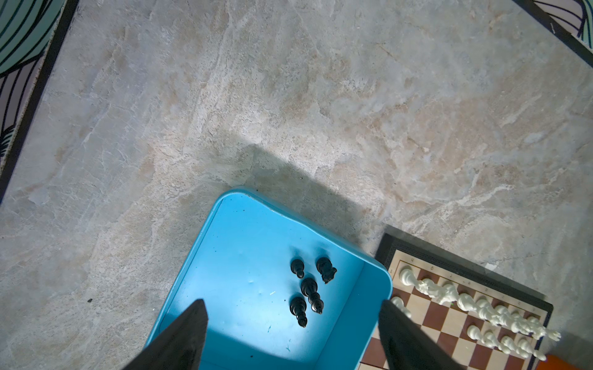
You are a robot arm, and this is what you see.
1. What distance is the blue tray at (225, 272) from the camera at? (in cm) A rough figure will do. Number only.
23
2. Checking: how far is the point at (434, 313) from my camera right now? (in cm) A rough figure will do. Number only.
26
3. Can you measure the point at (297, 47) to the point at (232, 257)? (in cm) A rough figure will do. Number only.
23
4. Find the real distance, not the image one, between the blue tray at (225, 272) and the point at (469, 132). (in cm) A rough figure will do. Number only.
34
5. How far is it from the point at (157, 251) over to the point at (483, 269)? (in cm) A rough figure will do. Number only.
42
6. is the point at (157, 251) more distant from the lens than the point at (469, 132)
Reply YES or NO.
NO
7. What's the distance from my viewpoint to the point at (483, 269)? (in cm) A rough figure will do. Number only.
29
